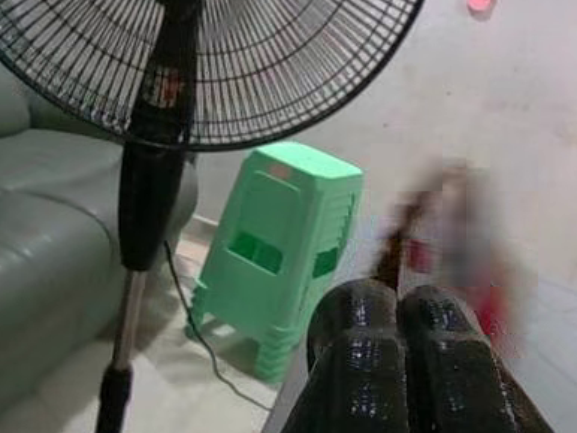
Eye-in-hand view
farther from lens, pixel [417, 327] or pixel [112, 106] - pixel [112, 106]
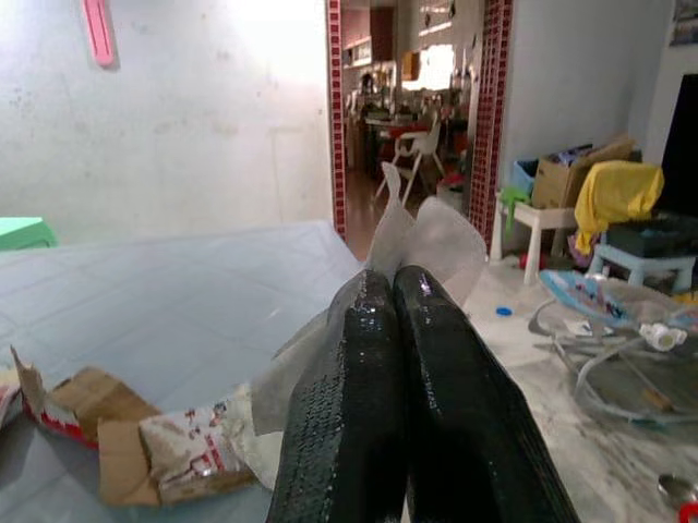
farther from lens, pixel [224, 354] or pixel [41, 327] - pixel [41, 327]
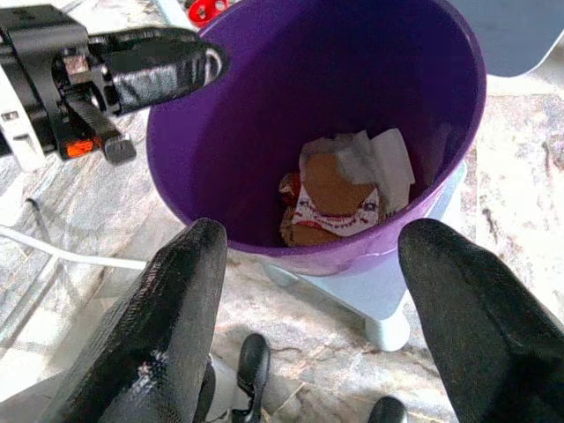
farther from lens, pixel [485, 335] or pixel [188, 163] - pixel [188, 163]
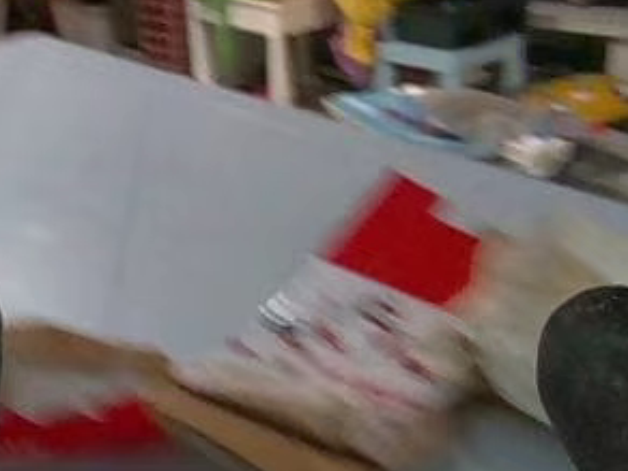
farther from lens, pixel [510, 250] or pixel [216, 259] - pixel [216, 259]
